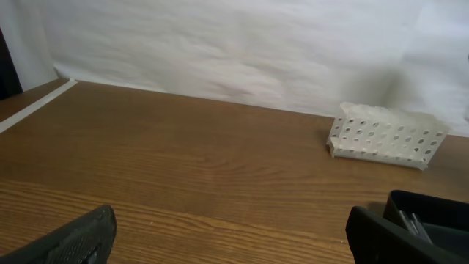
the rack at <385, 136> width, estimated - 0.102 m
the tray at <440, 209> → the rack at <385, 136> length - 0.148 m
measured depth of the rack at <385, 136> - 0.431 m
